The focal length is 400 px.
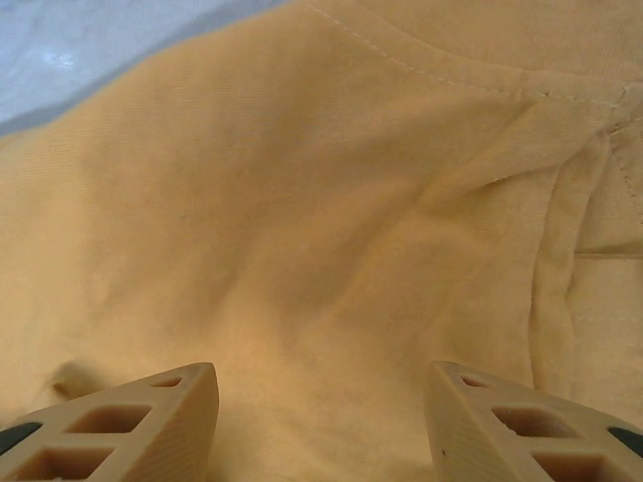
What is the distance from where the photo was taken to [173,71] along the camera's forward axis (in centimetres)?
11.2

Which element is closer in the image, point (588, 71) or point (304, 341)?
point (588, 71)

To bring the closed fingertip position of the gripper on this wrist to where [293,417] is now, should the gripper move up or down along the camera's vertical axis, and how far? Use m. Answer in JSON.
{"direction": "down", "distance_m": 0.026}

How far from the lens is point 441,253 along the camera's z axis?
0.376 feet

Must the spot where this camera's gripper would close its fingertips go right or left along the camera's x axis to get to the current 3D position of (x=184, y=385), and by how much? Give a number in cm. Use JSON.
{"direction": "left", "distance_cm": 2.8}

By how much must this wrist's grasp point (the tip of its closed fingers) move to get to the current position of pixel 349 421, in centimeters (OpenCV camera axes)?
(0.9, 2.6, 3.5)

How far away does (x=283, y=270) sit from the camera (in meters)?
0.124

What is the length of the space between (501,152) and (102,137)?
0.370 ft

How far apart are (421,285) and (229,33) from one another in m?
0.090

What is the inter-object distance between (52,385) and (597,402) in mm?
176

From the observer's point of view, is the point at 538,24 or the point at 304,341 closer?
the point at 538,24

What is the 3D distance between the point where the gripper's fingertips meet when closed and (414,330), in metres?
0.039

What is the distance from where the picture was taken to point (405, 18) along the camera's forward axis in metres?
0.105

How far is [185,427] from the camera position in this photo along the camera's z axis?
7.5 centimetres

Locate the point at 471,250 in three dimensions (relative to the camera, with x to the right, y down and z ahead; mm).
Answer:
(43, 3, 113)

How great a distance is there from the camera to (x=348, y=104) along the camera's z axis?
10.9cm

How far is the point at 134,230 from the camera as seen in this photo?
0.123 metres

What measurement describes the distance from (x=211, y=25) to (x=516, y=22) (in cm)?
8.6

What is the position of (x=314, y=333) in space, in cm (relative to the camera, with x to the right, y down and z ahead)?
(-0.1, 3.0, 12.6)

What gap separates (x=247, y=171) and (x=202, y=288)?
1.61 inches

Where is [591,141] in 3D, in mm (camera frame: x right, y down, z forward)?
(71, -25, 102)

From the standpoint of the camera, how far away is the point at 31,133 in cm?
12.7

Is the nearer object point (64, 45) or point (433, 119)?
point (433, 119)

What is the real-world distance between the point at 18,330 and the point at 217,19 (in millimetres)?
129

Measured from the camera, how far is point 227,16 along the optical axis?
4.62 inches
